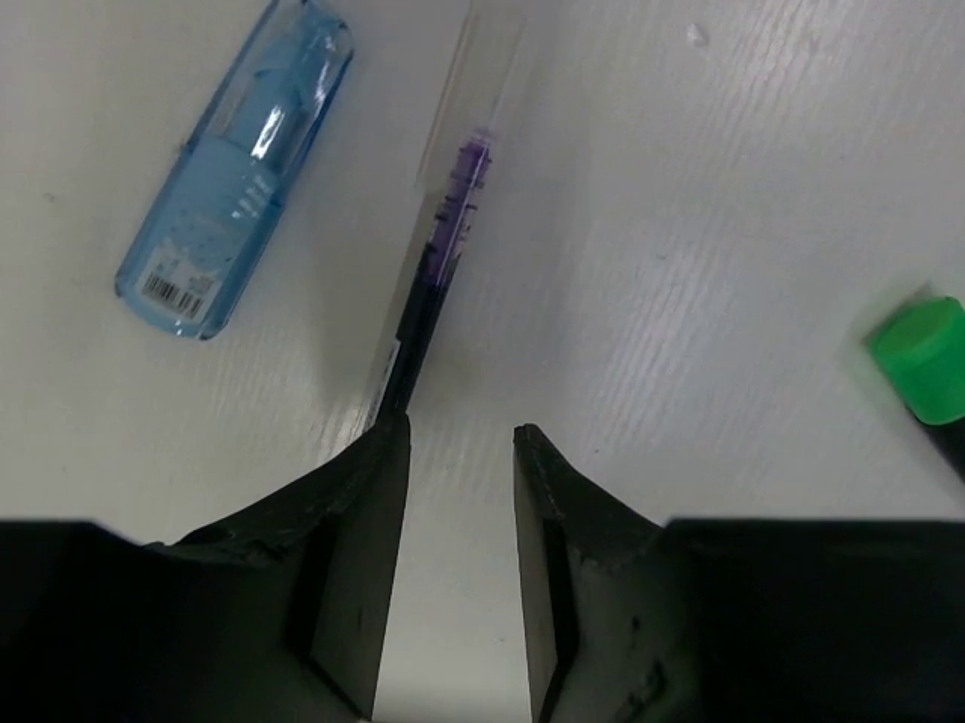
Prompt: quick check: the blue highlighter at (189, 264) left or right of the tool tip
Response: Confirmed: left.

